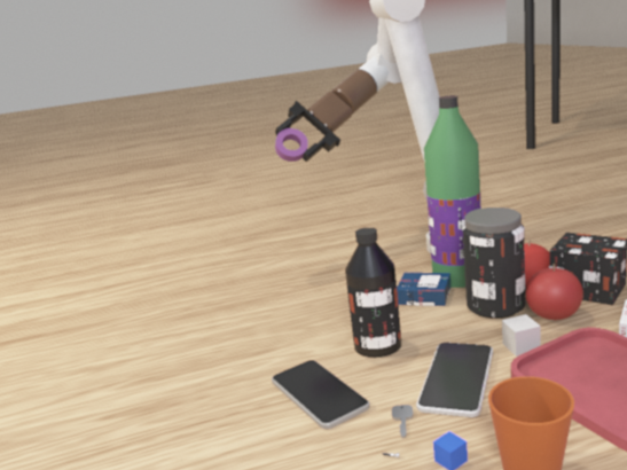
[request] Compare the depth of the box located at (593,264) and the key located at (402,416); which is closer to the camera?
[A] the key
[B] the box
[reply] A
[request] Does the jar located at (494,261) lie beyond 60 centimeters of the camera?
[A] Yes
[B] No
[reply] A
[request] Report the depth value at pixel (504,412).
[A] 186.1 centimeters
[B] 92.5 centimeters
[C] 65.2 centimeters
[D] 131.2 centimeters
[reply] C
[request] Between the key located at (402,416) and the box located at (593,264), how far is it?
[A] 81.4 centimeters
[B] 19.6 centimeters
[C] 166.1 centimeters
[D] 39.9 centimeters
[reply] D
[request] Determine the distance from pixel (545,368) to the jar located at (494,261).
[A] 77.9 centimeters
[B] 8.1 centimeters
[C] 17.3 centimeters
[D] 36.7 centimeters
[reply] C
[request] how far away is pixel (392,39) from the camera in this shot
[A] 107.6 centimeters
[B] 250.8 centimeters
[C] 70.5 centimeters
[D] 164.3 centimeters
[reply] A
